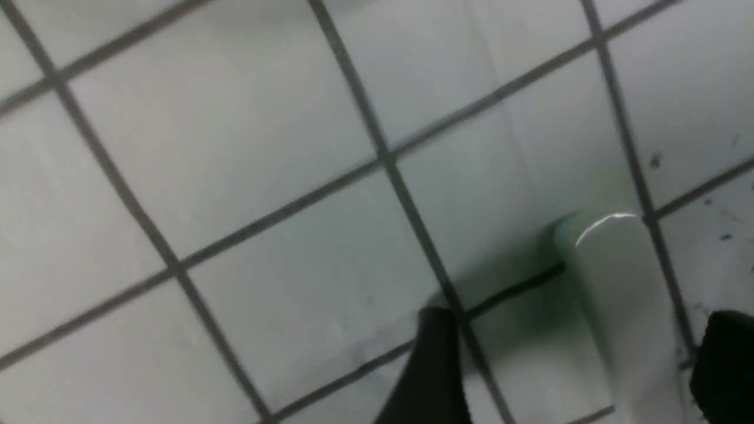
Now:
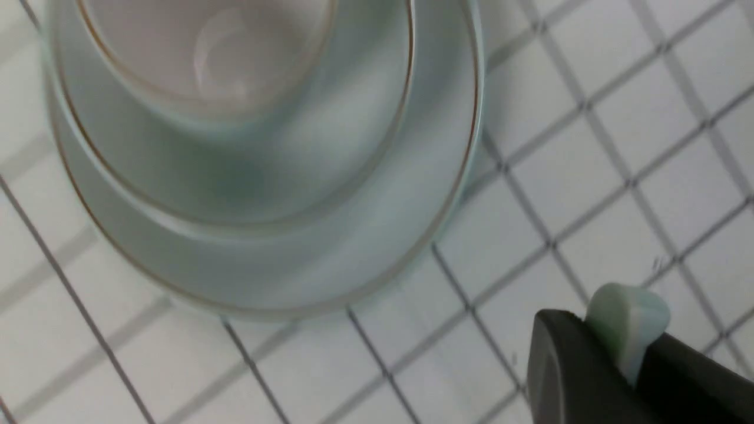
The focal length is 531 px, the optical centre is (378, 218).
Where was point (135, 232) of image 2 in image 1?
out of view
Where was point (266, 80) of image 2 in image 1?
out of view
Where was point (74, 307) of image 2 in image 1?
out of view
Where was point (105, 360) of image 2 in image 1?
out of view
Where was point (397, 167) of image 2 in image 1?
out of view
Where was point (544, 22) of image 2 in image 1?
out of view
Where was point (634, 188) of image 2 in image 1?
out of view
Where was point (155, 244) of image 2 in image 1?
out of view
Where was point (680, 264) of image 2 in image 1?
out of view
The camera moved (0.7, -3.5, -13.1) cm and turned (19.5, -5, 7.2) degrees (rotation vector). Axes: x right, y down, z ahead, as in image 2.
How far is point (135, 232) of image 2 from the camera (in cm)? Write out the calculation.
Same point in image 1: out of view, so can't triangulate
Estimated depth ≈ 21.9 cm
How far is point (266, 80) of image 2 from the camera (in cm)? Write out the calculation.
Same point in image 1: out of view, so can't triangulate
Estimated depth ≈ 23.6 cm
